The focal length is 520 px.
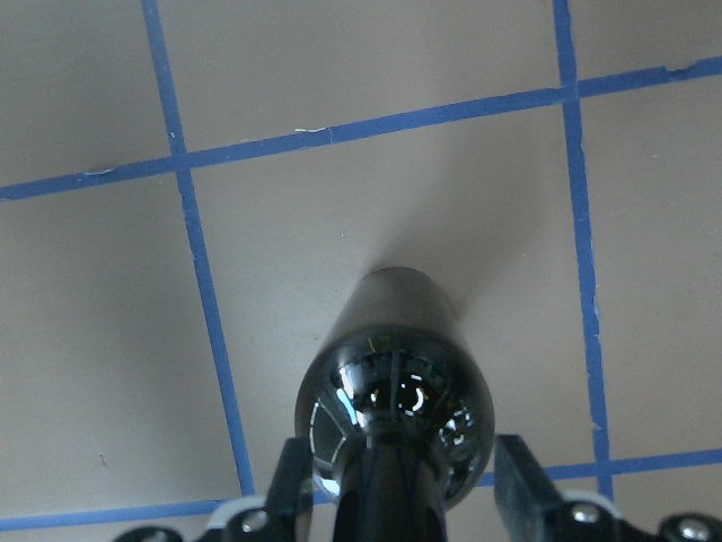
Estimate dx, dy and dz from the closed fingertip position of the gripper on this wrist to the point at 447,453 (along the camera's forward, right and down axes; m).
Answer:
(0.008, 0.015, 0.000)

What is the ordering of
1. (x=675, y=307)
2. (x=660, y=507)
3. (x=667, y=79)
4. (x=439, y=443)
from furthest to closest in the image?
(x=660, y=507)
(x=675, y=307)
(x=667, y=79)
(x=439, y=443)

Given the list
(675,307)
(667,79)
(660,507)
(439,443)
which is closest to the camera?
(439,443)

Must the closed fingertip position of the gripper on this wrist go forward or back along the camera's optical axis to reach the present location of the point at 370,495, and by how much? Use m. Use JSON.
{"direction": "back", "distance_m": 0.033}

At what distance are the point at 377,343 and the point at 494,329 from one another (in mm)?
170

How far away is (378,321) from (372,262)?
0.142 m

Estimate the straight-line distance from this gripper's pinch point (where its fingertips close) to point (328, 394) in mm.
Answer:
34

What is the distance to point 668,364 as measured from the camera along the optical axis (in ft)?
1.068

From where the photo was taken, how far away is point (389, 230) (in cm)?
32.8

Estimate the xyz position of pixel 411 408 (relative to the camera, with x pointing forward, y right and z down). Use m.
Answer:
(0.167, 0.014, 0.045)

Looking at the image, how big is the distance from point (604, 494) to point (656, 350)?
102 millimetres

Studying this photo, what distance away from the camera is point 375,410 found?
166 mm

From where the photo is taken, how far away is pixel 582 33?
299 mm

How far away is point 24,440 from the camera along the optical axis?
14.87 inches

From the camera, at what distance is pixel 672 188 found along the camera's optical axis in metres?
0.308

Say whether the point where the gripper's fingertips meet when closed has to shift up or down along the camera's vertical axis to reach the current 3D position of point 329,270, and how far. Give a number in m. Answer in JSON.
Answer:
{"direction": "up", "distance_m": 0.058}

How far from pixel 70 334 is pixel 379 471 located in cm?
30.6

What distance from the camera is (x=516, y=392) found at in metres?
0.338

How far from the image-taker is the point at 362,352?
0.589 ft

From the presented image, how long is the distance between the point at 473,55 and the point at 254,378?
0.248 metres

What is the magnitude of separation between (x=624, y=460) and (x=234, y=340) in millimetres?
268

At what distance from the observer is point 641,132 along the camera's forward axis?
0.305m

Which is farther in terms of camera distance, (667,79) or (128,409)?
(128,409)

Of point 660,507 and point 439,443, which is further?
point 660,507

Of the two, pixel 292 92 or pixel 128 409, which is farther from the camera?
pixel 128 409

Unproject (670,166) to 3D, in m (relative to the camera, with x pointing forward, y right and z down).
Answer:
(0.306, 0.178, -0.060)

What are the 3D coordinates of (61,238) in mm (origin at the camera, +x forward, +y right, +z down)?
(349, -205, -19)
